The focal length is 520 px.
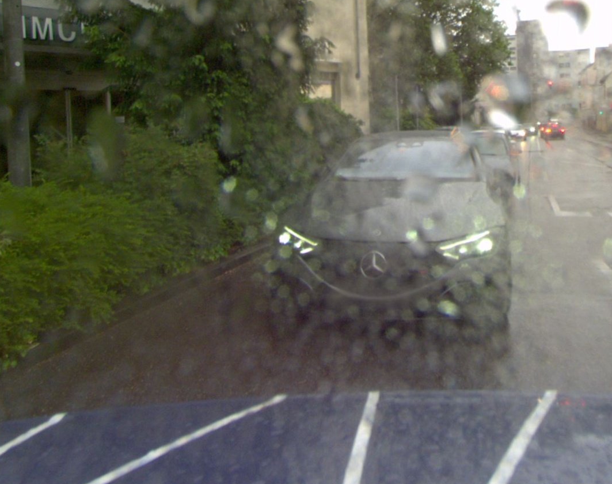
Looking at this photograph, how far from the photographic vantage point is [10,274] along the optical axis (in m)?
4.03

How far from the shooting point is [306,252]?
4.01m

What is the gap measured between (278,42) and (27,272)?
4507mm

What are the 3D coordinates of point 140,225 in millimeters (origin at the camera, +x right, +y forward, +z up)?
(-1546, 5387, 198)

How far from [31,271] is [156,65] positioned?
3871 mm

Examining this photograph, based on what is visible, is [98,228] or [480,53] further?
[480,53]

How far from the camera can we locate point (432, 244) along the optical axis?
12.4 ft

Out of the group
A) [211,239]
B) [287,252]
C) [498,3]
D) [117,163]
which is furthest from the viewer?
[498,3]

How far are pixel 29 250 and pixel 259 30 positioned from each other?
14.4 feet

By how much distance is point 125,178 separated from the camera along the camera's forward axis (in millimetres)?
5546

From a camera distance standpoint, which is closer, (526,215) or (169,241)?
(169,241)

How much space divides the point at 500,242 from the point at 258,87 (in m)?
4.37

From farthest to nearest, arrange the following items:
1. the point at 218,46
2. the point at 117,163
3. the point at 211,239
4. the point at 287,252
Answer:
the point at 218,46 → the point at 211,239 → the point at 117,163 → the point at 287,252

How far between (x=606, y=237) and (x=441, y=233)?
492cm

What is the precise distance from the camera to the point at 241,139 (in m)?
6.81

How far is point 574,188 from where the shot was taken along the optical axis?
41.7 ft

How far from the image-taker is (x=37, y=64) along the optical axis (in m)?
10.8

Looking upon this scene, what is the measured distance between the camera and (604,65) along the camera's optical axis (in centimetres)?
5866

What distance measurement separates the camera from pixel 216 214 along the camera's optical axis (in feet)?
20.0

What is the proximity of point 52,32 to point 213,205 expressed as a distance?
490cm

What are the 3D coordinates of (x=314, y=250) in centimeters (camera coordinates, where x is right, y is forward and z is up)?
(9, 401, -4)

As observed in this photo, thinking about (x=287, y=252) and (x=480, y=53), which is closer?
(x=287, y=252)

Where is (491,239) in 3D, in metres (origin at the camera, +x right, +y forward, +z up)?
(1.39, 3.80, 0.01)
